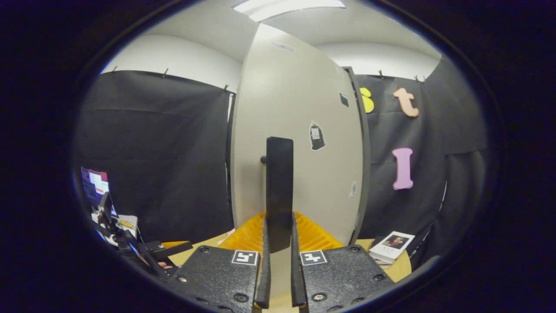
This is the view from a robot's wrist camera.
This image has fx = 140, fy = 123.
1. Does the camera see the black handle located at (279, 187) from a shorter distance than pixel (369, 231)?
Yes
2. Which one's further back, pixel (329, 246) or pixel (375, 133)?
Pixel (375, 133)
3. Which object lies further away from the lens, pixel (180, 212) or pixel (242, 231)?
Pixel (180, 212)
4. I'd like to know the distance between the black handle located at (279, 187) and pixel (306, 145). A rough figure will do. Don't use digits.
Nine centimetres
